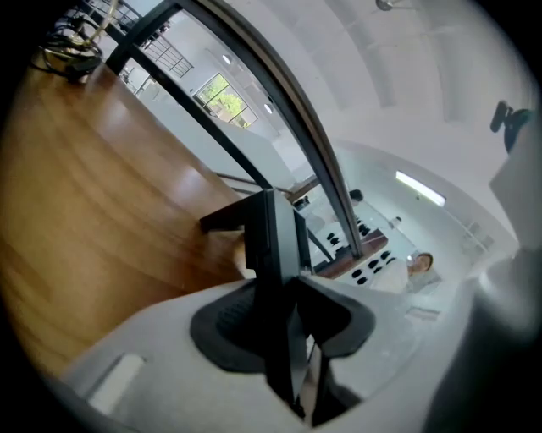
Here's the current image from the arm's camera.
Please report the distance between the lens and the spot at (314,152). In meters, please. 0.364
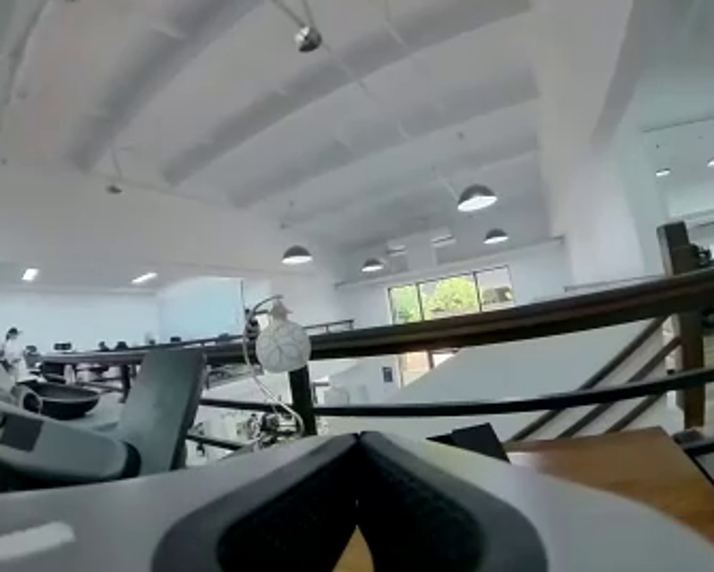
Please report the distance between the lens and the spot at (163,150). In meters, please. 4.464
